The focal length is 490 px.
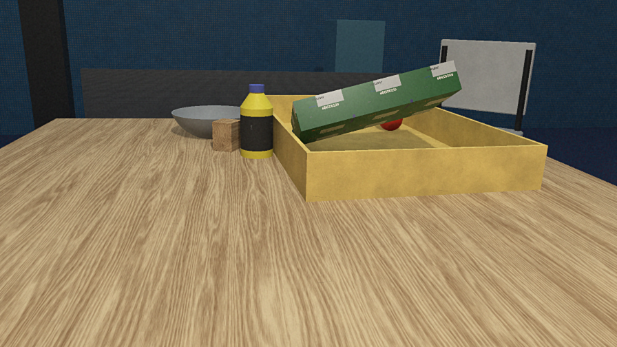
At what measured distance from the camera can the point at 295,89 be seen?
5.375 feet

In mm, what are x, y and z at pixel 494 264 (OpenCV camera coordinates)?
(209, 102, 553)

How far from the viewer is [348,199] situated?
0.745 metres

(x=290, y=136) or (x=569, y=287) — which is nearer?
(x=569, y=287)

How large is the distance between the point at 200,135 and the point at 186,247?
1.808 feet

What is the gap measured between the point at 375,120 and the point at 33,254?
643 millimetres

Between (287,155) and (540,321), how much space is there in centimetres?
50.8

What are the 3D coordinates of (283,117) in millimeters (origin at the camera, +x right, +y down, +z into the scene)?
(-66, -147, 1294)

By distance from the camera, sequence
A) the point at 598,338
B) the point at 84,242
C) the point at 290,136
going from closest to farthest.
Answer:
the point at 598,338, the point at 84,242, the point at 290,136

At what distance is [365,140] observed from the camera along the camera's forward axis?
112.7 cm

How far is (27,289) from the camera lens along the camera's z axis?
474mm

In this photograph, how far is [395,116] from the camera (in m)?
0.995

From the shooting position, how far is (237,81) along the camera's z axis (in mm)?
1604

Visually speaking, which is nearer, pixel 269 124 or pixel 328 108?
pixel 328 108

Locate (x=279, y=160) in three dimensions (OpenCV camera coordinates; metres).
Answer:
(-0.054, -0.025, 0.936)

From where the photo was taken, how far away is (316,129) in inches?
34.83

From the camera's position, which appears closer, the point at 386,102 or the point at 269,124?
the point at 386,102

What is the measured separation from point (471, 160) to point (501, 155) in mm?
53

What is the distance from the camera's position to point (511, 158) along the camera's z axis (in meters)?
0.789

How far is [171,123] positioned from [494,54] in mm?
1606

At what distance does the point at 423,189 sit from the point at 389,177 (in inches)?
2.43

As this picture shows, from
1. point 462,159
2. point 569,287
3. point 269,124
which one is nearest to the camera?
point 569,287

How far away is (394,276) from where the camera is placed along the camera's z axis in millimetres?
519
